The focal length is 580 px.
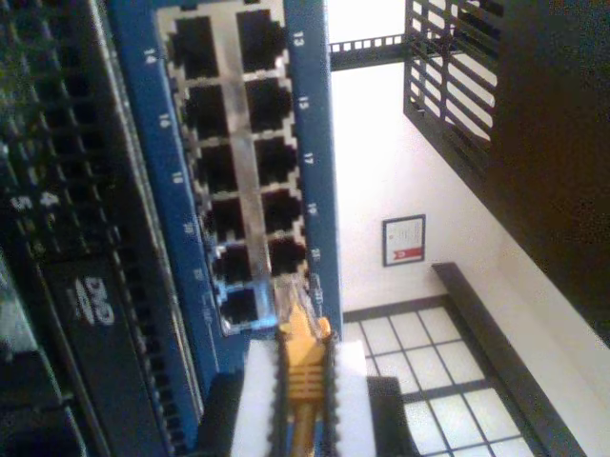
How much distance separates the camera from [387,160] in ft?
12.54

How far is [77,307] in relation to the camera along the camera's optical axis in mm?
136

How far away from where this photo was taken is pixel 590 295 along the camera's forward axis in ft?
0.97

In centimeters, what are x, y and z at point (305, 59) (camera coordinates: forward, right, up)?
(12.8, -0.1, 3.7)

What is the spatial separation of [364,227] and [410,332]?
844mm

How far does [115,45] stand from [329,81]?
4.6cm

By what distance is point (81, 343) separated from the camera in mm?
141

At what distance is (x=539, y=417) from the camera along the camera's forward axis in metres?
3.40

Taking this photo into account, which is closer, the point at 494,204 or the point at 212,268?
the point at 212,268

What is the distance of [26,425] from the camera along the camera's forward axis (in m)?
0.15

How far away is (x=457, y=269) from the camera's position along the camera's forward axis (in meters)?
4.64

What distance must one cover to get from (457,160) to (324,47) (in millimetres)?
359

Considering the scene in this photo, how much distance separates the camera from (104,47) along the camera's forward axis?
4.37 inches

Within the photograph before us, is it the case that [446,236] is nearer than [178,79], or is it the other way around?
[178,79]

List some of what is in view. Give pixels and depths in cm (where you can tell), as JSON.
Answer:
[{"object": "ribbed orange-yellow network cable", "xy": [305, 367]}, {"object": "blue metal switch panel", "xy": [309, 143], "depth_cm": 13.8}]

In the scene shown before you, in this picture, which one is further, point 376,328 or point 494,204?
point 376,328

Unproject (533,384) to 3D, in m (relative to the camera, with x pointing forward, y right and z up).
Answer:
(3.608, 1.364, -0.973)

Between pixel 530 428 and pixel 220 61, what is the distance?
3690 millimetres
